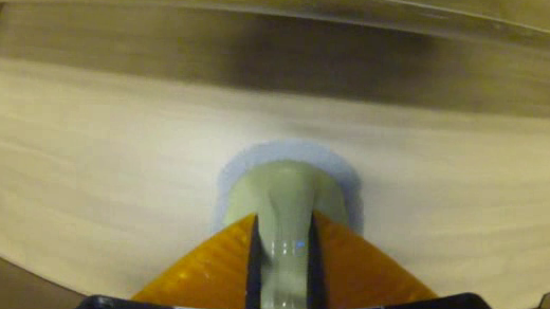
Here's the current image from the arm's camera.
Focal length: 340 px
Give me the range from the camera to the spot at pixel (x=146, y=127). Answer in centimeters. 20.3 cm
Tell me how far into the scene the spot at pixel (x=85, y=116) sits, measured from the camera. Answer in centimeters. 20.4 cm
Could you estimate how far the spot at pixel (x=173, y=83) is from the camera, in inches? 8.2 in
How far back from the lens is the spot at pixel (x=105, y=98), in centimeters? 20.6 cm
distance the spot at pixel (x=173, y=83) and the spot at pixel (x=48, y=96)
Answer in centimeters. 10.2 cm
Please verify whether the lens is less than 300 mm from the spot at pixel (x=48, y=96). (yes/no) yes
